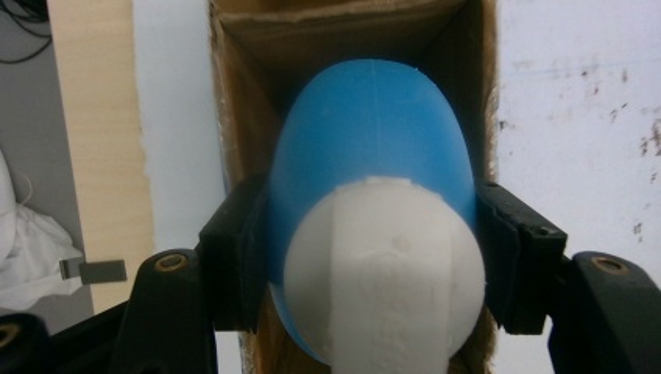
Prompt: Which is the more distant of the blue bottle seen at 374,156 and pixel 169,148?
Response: Looks like pixel 169,148.

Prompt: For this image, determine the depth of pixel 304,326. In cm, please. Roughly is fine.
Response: It's about 7cm away.

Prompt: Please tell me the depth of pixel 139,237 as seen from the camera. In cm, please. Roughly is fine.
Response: 31cm, roughly.

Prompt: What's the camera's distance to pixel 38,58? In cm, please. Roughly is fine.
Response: The camera is 91cm from pixel 38,58.

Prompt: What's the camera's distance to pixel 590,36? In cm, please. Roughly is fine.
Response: Close to 27cm.

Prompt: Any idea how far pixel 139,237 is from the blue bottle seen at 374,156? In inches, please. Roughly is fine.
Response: 12in or so.

